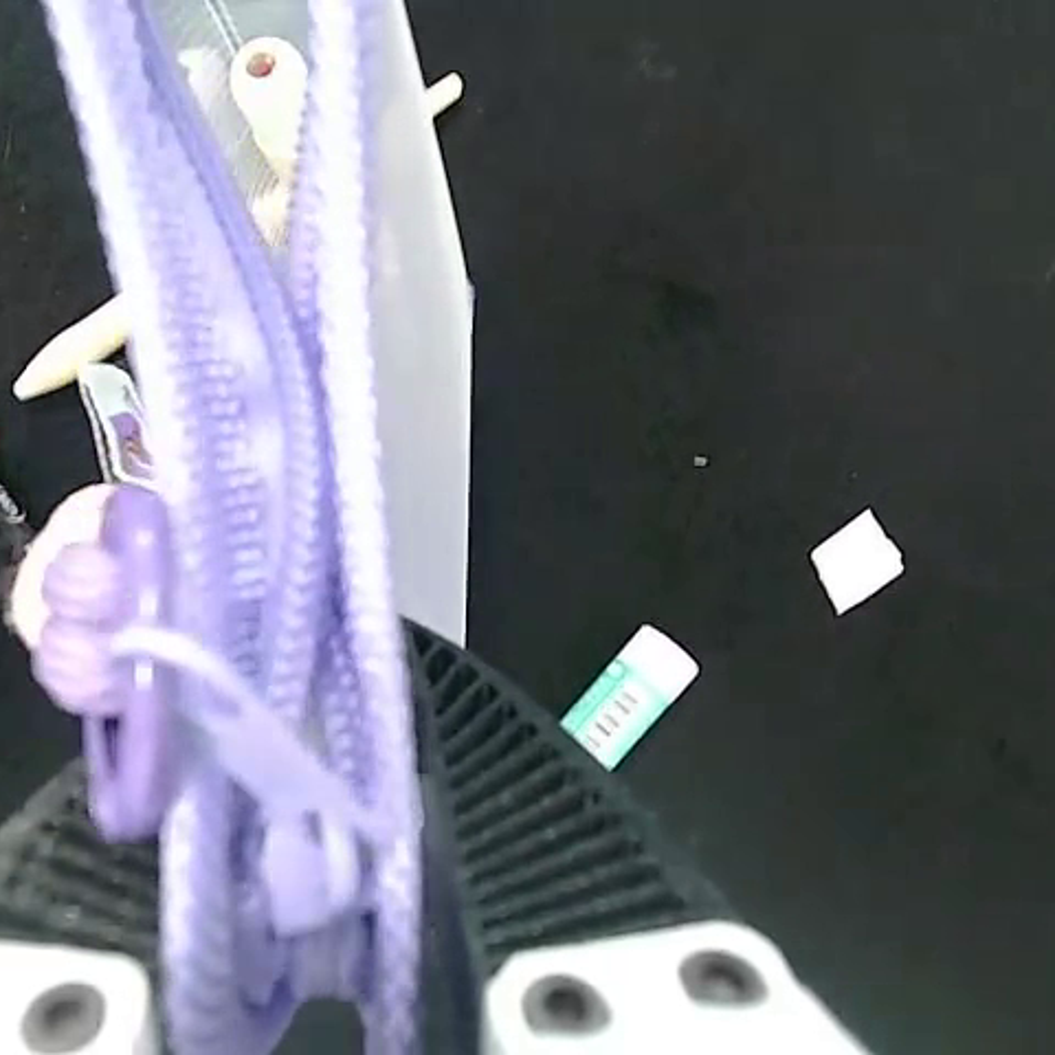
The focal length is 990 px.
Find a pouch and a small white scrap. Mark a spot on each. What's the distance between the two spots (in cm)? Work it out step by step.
Pouch: pixel (302, 416), depth ≈ 10.2 cm
Small white scrap: pixel (853, 559), depth ≈ 29.7 cm
Offset across the image ≈ 14.7 cm
Depth offset = 29.7 - 10.2 = 19.5 cm
Straight-line distance = √(offset across the image² + depth offset²) = √(14.7² + 19.5²) = 24.4 cm
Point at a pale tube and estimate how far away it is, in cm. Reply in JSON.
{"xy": [75, 348], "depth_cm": 26.5}
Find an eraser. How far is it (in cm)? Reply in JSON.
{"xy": [629, 695], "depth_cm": 28.2}
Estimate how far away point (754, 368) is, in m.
0.29
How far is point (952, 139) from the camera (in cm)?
29.5
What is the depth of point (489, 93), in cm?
28.0
